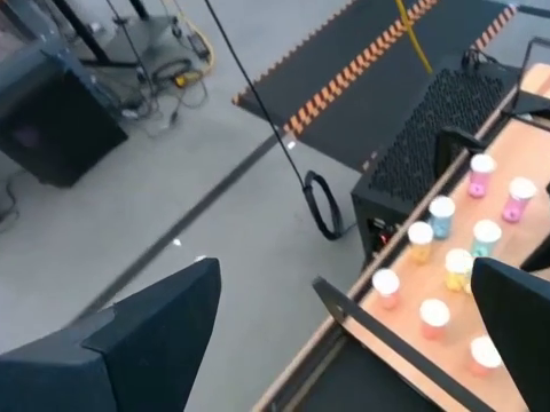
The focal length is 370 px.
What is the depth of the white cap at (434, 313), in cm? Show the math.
Real span ≈ 2.8 cm
Edges: (421, 313), (449, 313)
Apparent span = 449 − 421 = 28 px
Depth = focal length × real span ÷ apparent span = 370 × 2.8 ÷ 28 = 37.0 cm
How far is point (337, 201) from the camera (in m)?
1.64
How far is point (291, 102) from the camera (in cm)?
208.3
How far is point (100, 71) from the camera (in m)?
2.57
